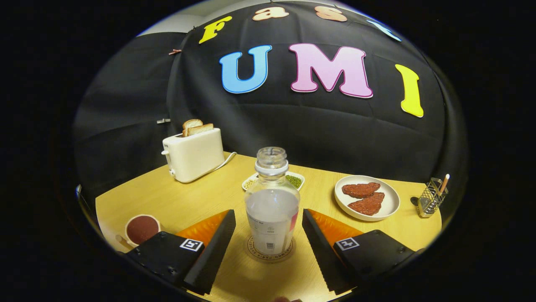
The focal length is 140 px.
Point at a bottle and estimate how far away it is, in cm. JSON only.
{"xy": [272, 205], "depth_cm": 11.3}
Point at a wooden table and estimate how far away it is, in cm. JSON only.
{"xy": [184, 201], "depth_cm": 30.0}
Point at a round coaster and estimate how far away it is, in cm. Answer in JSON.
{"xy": [270, 258], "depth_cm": 15.5}
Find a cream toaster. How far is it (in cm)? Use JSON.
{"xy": [193, 154], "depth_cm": 38.4}
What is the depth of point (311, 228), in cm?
10.5
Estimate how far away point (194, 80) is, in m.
0.663
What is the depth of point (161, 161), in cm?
83.8
